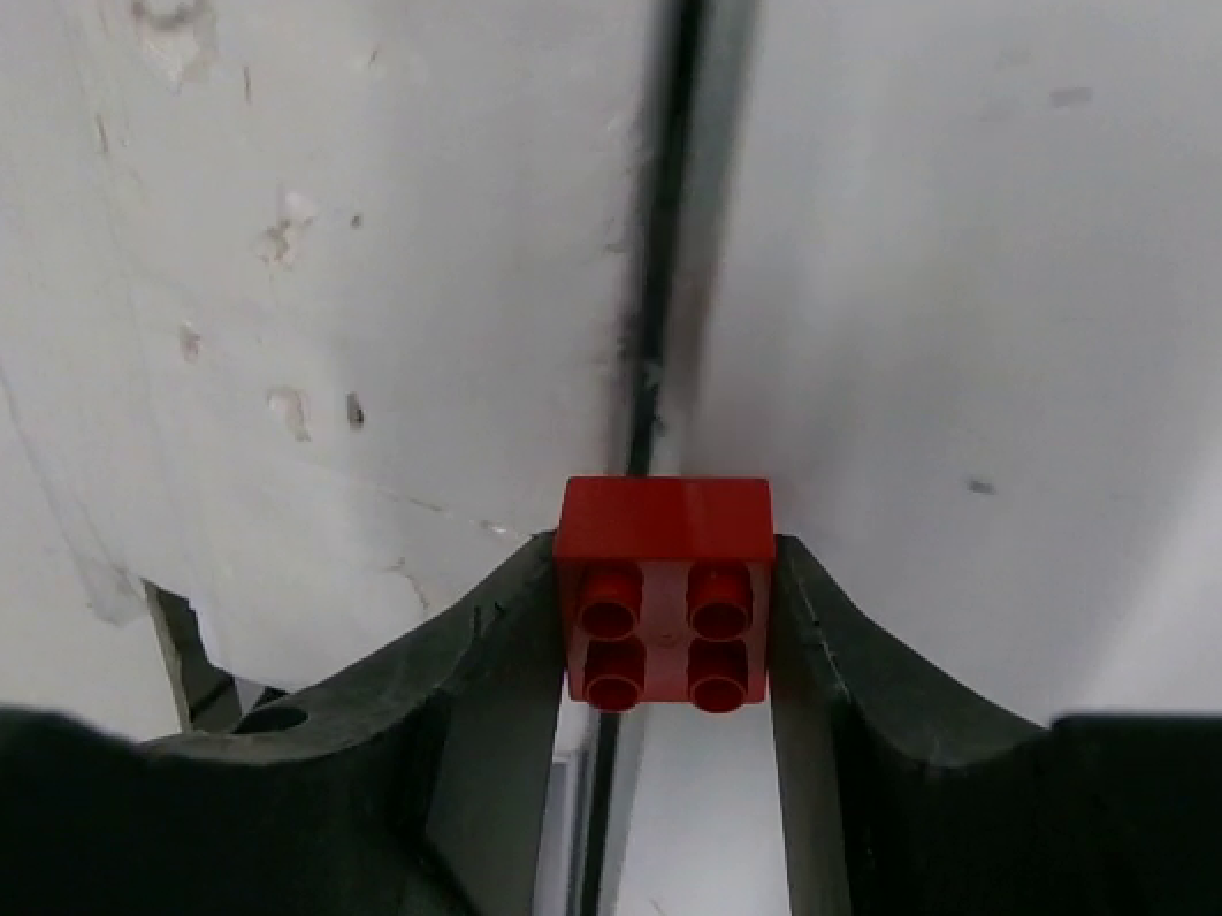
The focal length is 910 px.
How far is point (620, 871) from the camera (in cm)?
23.7
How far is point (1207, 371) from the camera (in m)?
0.132
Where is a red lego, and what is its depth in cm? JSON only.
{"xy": [663, 560], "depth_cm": 12.9}
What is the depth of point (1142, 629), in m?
0.160
